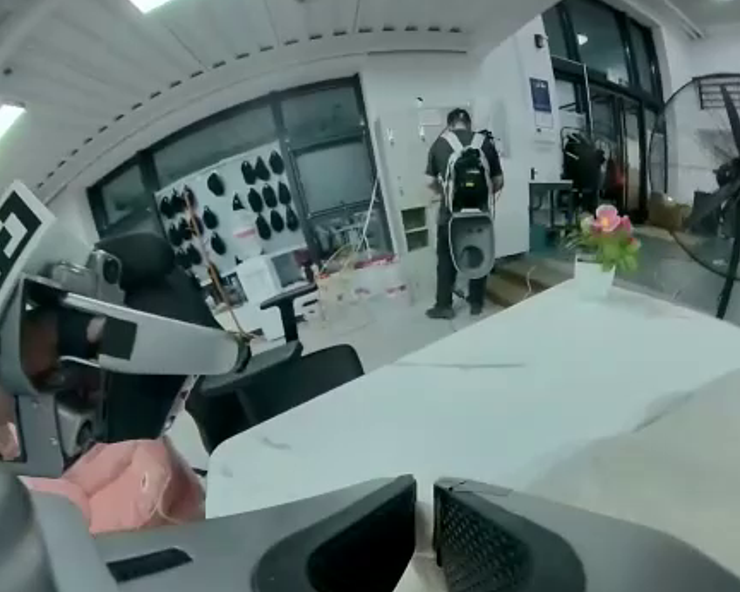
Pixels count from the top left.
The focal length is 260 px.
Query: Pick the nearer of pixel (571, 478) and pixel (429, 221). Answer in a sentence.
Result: It's pixel (571, 478).
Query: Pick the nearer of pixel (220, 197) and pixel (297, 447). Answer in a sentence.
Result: It's pixel (297, 447).
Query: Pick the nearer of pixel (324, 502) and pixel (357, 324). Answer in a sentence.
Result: It's pixel (324, 502).
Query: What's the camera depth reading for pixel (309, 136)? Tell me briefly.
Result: Estimated at 2.84 m.
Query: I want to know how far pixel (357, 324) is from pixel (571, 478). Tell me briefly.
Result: About 2.40 m, straight-line.
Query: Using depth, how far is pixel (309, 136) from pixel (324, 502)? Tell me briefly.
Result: approx 3.41 m
